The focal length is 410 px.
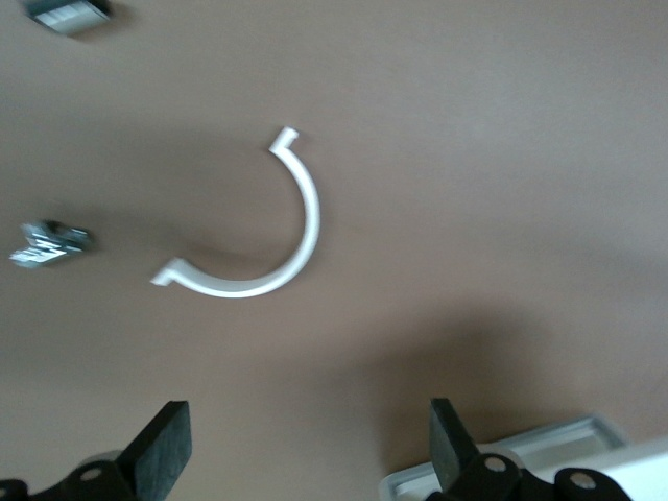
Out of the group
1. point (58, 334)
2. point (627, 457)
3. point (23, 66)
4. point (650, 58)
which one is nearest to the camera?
point (23, 66)

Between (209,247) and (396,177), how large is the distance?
194mm

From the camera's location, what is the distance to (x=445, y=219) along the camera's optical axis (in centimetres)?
40.5

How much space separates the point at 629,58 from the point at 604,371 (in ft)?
1.128

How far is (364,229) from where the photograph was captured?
1.320ft

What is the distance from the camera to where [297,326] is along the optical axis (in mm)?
433

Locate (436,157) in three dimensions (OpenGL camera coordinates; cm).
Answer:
(9.5, 9.3, -38.4)

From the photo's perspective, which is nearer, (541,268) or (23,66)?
(23,66)

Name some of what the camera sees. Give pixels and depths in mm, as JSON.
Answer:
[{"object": "curved clip", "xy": [311, 218], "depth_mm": 378}]

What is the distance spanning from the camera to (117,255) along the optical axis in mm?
393

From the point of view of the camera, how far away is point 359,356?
0.452m

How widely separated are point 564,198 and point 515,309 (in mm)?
128

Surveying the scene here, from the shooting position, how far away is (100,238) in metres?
0.387

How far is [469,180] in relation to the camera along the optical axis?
1.290 feet

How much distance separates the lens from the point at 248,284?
403 millimetres

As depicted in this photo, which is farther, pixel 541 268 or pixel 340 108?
pixel 541 268

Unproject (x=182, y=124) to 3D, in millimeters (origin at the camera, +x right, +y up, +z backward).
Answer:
(-138, 116, -358)

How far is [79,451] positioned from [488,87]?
59.0 cm
